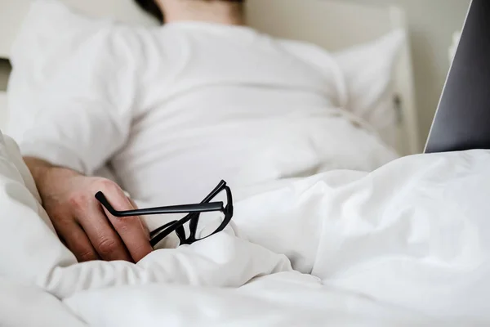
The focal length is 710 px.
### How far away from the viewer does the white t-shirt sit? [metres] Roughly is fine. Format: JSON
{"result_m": 1.28}

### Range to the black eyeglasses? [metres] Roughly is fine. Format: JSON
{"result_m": 0.79}

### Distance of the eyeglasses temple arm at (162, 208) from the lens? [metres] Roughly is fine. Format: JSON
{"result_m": 0.77}

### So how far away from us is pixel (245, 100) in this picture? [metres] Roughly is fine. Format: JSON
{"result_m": 1.32}

